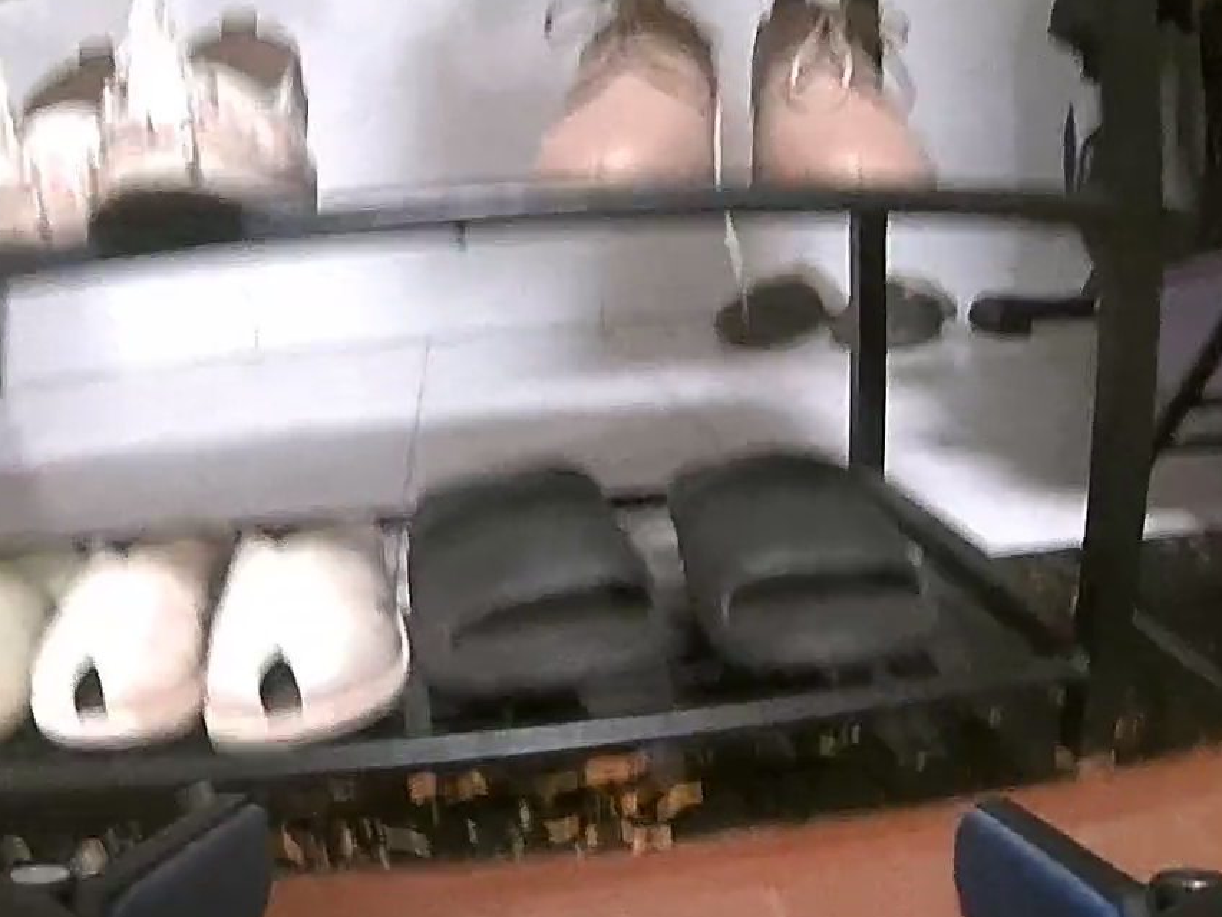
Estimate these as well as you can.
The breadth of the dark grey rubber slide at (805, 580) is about 4.2 inches.
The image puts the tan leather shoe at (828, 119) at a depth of 16.0 inches.
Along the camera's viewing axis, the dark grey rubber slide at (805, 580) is 19.0 inches out.
